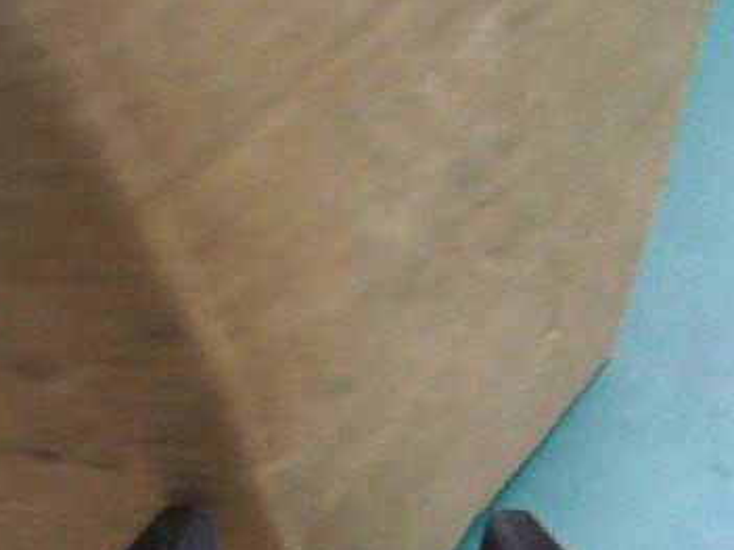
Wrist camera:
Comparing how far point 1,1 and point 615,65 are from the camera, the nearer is point 1,1.
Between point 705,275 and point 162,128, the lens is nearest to point 162,128.
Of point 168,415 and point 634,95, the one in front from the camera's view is point 168,415.
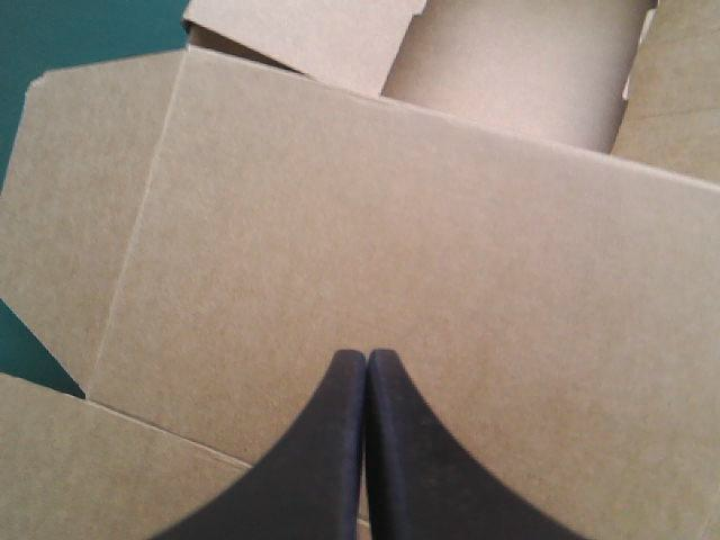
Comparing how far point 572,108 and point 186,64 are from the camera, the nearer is point 186,64.
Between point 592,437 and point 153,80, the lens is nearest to point 592,437.
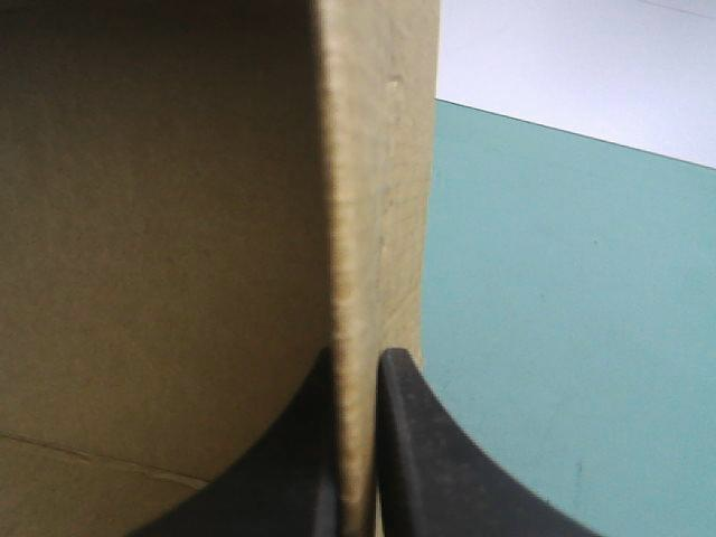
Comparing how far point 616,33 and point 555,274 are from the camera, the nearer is point 555,274.
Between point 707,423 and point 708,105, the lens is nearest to point 707,423.
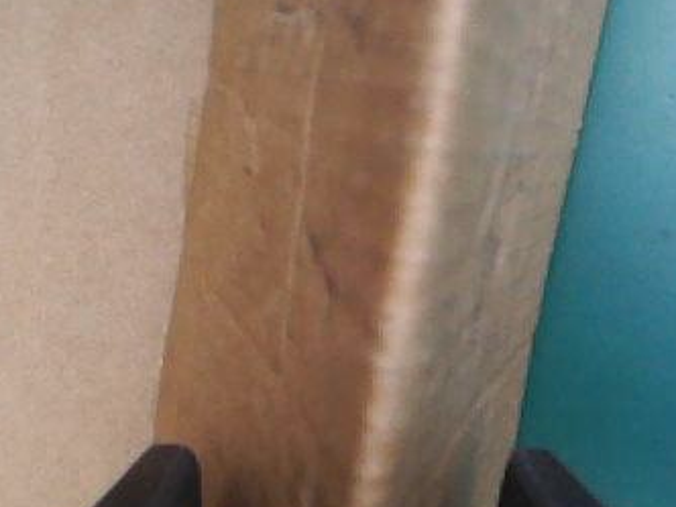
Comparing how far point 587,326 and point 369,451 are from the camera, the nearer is point 369,451.
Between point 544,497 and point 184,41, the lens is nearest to point 544,497.
